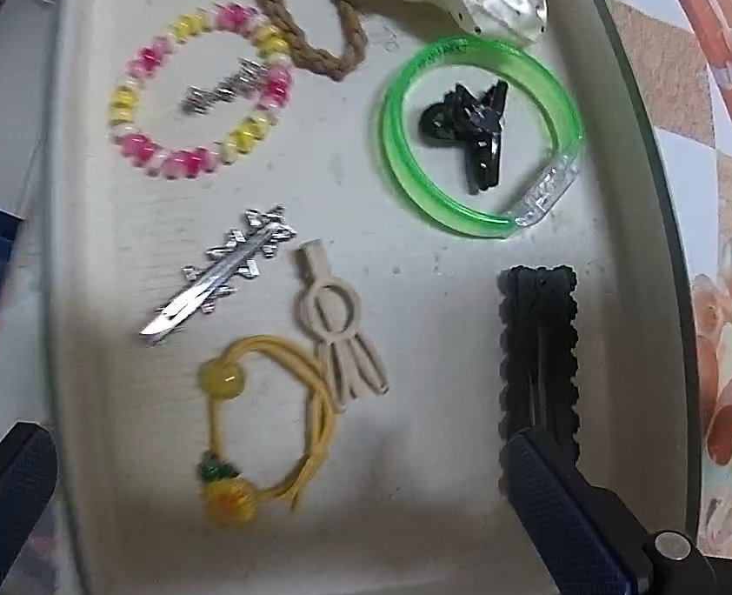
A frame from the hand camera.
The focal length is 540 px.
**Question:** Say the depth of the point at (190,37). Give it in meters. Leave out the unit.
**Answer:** 0.187

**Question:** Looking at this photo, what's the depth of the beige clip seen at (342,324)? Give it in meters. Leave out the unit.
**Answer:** 0.181

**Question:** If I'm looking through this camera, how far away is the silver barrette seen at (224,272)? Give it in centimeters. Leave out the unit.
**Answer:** 17.6

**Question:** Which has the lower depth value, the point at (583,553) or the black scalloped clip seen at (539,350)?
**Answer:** point at (583,553)

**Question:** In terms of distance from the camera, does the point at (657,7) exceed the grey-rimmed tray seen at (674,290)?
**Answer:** yes

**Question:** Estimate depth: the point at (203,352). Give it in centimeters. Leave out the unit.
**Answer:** 17.6

